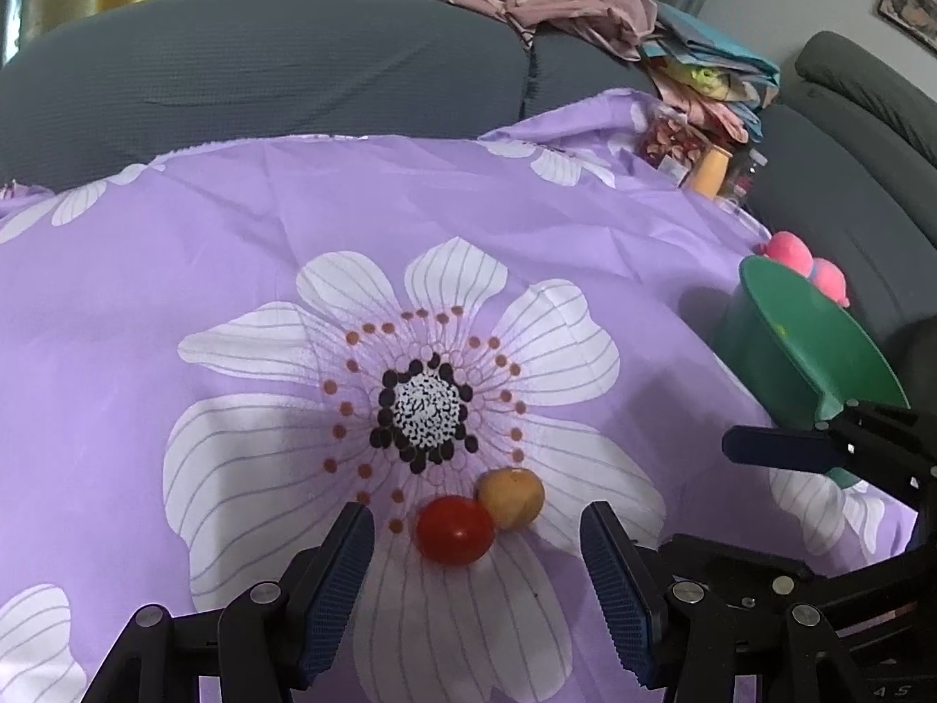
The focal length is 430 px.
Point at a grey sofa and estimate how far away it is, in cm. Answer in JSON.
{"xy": [263, 68], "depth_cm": 31.6}
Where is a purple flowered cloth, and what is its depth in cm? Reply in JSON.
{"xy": [208, 256], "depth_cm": 20.8}
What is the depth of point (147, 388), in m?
0.138
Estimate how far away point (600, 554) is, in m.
0.099
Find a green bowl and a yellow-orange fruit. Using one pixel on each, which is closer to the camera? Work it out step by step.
Green bowl: at (802, 345), depth ≈ 32.5 cm
Yellow-orange fruit: at (510, 499), depth ≈ 16.1 cm
Depths: 16.1 < 32.5
Answer: yellow-orange fruit
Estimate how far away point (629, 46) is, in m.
0.480
